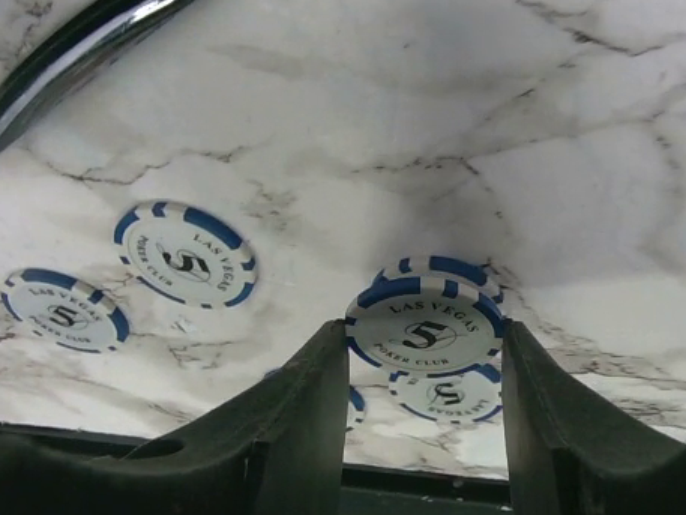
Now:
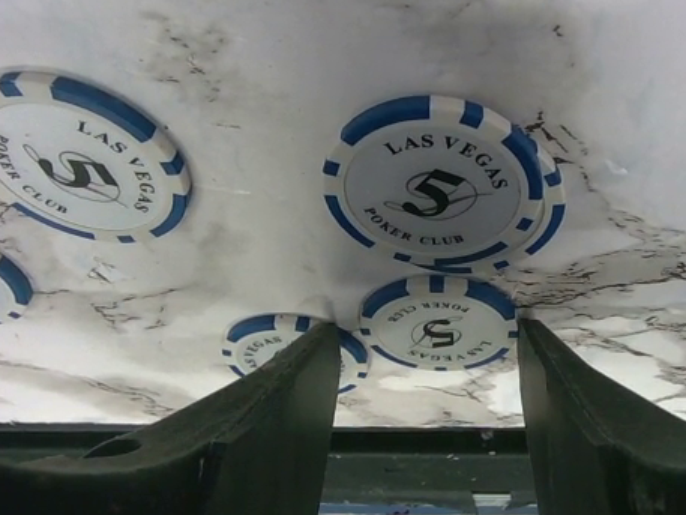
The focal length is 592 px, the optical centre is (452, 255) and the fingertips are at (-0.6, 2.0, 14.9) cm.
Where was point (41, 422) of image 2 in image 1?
[101, 432]
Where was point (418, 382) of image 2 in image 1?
[402, 430]
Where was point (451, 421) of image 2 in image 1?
[426, 466]
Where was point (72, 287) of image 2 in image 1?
[157, 333]
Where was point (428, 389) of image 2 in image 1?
[409, 437]
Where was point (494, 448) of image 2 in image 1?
[462, 495]
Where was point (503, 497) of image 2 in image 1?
out of view
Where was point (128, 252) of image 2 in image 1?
[204, 314]
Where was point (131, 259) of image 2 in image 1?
[205, 318]
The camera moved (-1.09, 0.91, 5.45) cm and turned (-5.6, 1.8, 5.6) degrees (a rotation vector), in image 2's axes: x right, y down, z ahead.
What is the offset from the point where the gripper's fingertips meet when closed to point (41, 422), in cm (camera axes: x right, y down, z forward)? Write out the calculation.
Same point in image 1: (101, 432)
Lens distortion: small
With the camera's turn undone = (101, 432) rotated by (5.6, -1.8, -5.6) degrees = (101, 407)
Disparity in x = 101 - 41 = 60 px
Pixels from centre = 101 - 452 = -351 px
Depth = (focal length * move right - pixels from centre * move ahead) / disparity = (592 * (-1.09) - (-351) * 5.45) / 60 = (-645.28 - (-1912.95)) / 60 = 1267.67 / 60 = 21.1 cm
Right of the camera ~ -14.9 cm
Down from the camera ~ 6.0 cm
Offset = (right, down, depth) - fingertips = (-14.9, 6.0, 21.1) - (-0.6, 2.0, 14.9) = (-14.3, 4.0, 6.2) cm
Would closing now pinch that exact spot? no
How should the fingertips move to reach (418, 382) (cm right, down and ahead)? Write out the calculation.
Same point in image 1: (402, 430)
Lens distortion: small
With the camera's turn undone = (402, 430) rotated by (5.6, -1.8, -5.6) degrees = (399, 374)
Disparity in x = 399 - 418 = -19 px
Pixels from centre = 399 - 452 = -53 px
Depth = (focal length * move right - pixels from centre * move ahead) / disparity = (592 * (-1.09) - (-53) * 5.45) / (-19) = (-645.28 - (-288.85)) / (-19) = -356.43 / (-19) = 18.8 cm
Right of the camera = (x - centre x) * depth / focal length = (418 - 452) * 18.8 / 592 = -1.1 cm
Down from the camera = (y - centre y) * depth / focal length = (382 - 255) * 18.8 / 592 = 4.0 cm
Offset = (right, down, depth) - fingertips = (-1.1, 4.0, 18.8) - (-0.6, 2.0, 14.9) = (-0.5, 2.0, 3.9) cm
Would closing now pinch that exact spot? no
